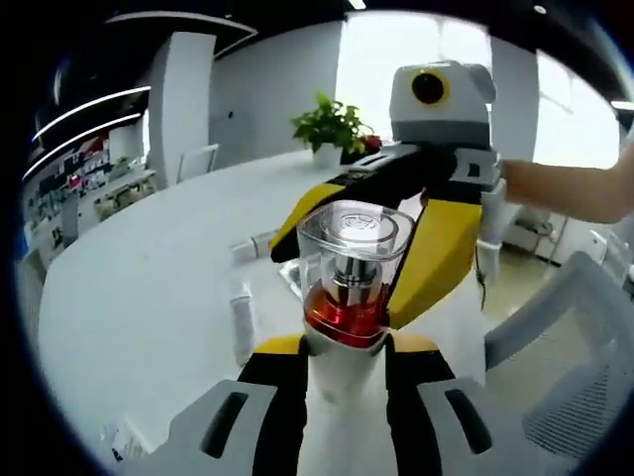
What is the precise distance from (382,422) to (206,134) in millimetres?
2999

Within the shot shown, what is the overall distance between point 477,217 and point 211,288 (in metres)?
0.31

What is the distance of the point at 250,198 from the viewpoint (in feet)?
1.86

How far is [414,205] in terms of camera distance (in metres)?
0.58

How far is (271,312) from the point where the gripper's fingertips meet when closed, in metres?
0.14

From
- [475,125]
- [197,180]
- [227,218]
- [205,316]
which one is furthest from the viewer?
[197,180]

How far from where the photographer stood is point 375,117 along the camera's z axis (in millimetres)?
1974

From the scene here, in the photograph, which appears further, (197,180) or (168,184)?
(168,184)

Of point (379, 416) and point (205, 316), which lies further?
point (205, 316)

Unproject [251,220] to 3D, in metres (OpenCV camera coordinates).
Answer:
(-0.195, -0.053, 0.442)

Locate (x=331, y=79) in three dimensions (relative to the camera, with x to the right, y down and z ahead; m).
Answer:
(-0.074, -1.855, 1.838)

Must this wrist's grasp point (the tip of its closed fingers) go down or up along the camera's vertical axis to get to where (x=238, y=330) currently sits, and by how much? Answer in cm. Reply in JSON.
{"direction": "down", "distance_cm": 3.4}

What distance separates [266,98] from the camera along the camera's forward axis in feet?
6.95

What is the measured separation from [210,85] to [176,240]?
3.52 m

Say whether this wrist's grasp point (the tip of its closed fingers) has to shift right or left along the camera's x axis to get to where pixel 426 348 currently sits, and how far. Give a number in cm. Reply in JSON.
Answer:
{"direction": "right", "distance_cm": 4.2}

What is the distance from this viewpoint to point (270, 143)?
7.923ft

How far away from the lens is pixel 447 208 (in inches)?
2.66

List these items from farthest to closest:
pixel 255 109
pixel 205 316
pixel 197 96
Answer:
pixel 255 109 > pixel 197 96 > pixel 205 316

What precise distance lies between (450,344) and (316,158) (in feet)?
2.96

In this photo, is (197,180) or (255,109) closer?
(197,180)

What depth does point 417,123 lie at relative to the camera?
12.2 centimetres

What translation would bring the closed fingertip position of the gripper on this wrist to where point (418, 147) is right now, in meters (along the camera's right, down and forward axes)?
(0.060, -0.120, 0.007)

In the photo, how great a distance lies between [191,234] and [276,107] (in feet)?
8.19

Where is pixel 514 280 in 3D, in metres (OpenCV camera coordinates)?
(1.656, 0.333, 1.431)

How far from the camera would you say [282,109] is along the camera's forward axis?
7.060 ft

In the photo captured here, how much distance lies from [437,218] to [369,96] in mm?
2438

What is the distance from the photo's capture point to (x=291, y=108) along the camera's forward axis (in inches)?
83.59
